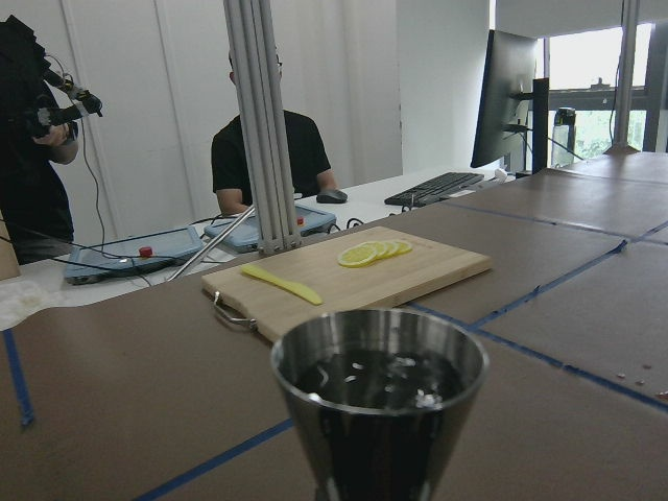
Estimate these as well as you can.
Between pixel x=221, y=235 and pixel x=186, y=163, the one lying at greater depth is pixel x=186, y=163.
Measured in 3D, the distance from pixel x=186, y=163 to pixel x=581, y=235 is 2.26 m.
The z-distance from the camera to pixel x=40, y=325 is 0.61 m.
